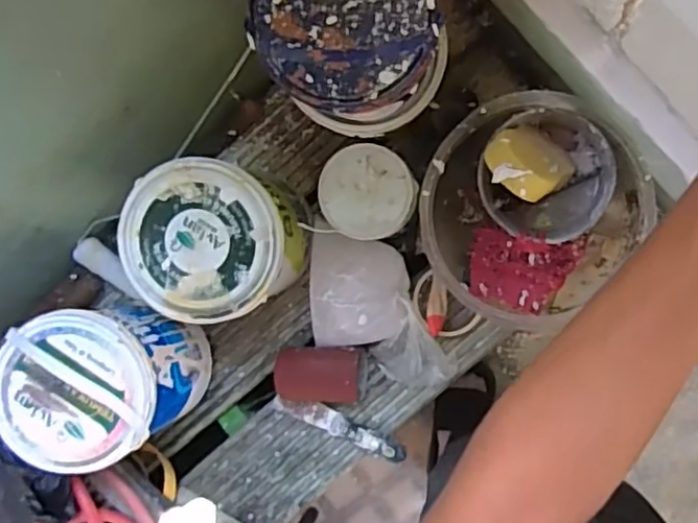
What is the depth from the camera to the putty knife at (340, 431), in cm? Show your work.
Edges: (275, 397), (404, 459)
Actual size across the view ≈ 19.4 cm
Size in the image = √((404 - 275)² + (459 - 397)²) = 143 px
Focal length ≈ 670 px
Distance = focal length × actual size / size in the image = 670 × 19.4 / 143 = 90.9 cm
